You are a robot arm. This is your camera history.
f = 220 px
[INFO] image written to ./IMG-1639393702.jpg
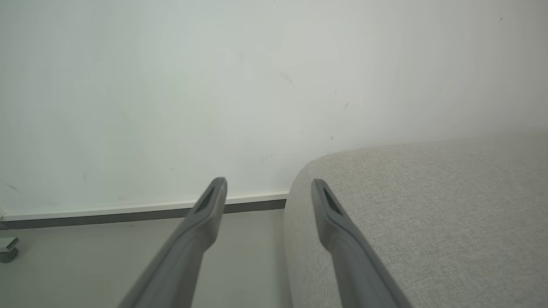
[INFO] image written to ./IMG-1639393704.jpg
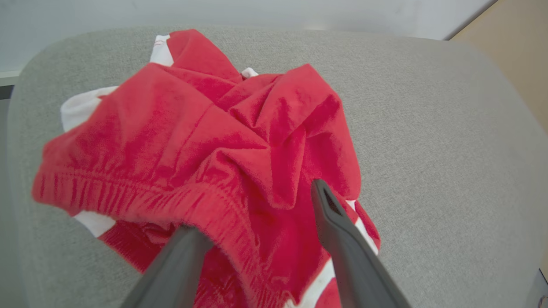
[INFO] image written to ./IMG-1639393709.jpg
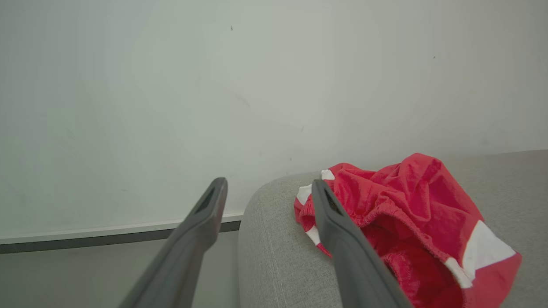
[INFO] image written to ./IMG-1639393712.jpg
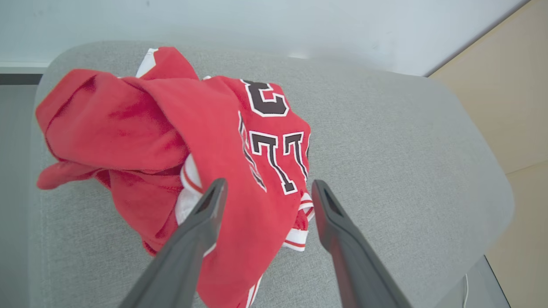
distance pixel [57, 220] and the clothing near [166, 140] 16.2 cm
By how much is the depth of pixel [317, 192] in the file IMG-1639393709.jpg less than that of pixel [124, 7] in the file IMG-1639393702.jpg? 36.4 cm
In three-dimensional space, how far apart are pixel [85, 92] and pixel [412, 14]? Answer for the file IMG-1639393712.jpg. 78.8 cm
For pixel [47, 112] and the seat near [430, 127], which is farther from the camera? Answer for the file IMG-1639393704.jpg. the seat near [430, 127]
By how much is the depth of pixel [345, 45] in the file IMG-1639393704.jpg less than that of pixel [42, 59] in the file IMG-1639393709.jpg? 17.8 cm
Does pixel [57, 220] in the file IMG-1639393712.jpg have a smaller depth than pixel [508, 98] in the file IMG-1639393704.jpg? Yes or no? yes
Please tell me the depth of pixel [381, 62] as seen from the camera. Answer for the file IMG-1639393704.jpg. 26.6 cm
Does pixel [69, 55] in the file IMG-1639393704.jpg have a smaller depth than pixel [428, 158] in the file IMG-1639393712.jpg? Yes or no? yes
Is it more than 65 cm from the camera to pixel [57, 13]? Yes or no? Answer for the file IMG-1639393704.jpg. no
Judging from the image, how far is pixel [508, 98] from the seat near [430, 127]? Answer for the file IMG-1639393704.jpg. 27.2 cm
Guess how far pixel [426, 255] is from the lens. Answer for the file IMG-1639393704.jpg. 16.9 cm
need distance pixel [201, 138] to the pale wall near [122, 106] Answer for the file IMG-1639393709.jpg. 19.4 cm
